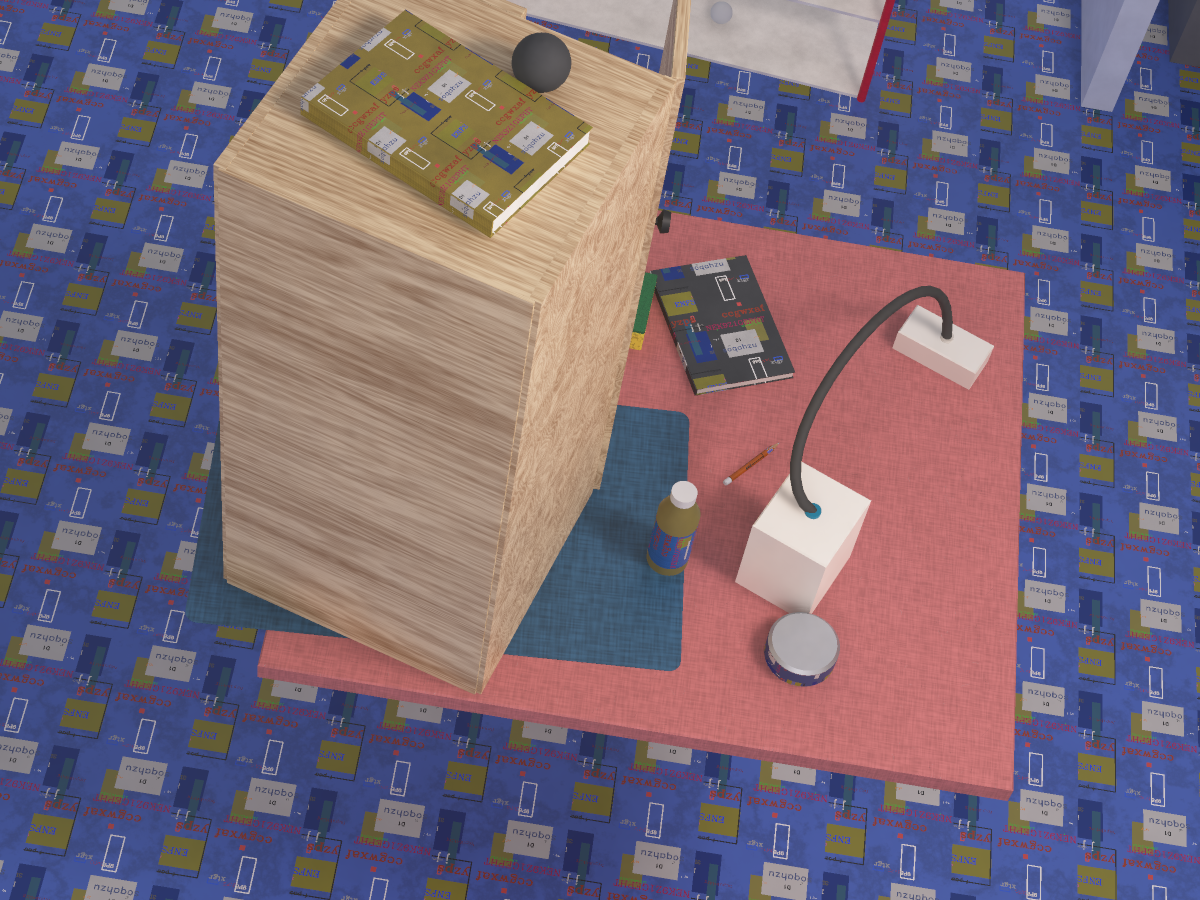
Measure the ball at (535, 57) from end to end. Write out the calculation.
Physical span ≈ 5.5 cm
Endpoints: (517, 46), (567, 77)
Apparent span = √((567 - 517)² + (77 - 46)²) = 59 px
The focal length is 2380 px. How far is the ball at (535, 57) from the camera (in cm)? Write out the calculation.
Distance = focal length × physical span / apparent span = 2380 × 5.5 / 59 = 221.9 cm
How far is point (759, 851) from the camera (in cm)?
357.6
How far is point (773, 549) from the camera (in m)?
2.745
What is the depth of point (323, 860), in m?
3.486
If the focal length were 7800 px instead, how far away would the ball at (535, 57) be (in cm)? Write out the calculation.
Distance = focal length × physical span / apparent span = 7800 × 5.5 / 59 = 727.1 cm
